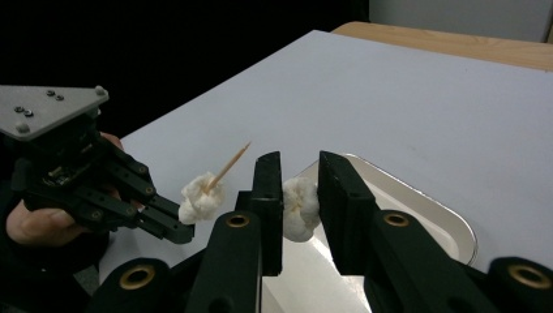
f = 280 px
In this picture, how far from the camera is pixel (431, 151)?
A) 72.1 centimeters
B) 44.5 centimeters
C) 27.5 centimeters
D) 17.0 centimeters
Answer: C
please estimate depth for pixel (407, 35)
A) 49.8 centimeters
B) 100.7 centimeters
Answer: A
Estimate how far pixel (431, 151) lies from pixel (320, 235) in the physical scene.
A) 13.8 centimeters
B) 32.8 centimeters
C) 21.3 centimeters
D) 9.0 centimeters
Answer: A
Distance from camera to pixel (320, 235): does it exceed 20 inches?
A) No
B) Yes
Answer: A
